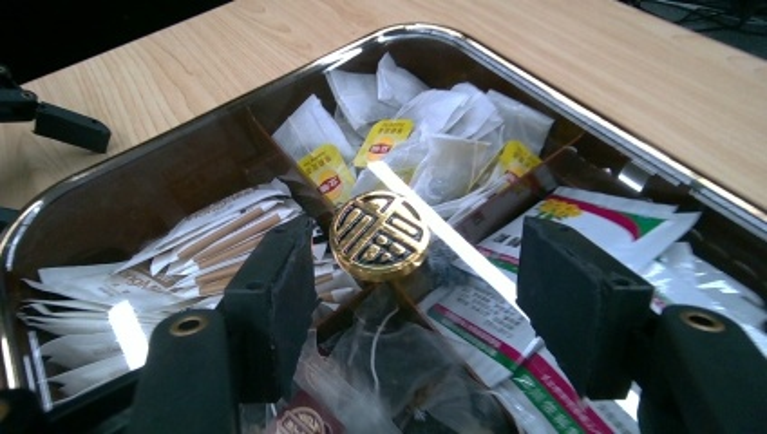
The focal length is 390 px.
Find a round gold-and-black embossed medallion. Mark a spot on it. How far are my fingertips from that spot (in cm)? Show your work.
Where the fingertips would meet: at (413, 239), depth: about 11.2 cm
Round gold-and-black embossed medallion: at (378, 230), depth: about 12.8 cm
Ahead = object depth - fingertip depth = 12.8 - 11.2 = 1.6 cm
Right of the fingertips: about -1.0 cm
Down from the fingertips: about -0.2 cm
Distance = sqrt(ahead^2 + right^2 + down^2) = sqrt(1.6^2 + (-1.0)^2 + (-0.2)^2) = 1.9 cm
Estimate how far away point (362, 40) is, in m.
0.232
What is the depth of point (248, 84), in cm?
31.5
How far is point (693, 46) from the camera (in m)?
0.311
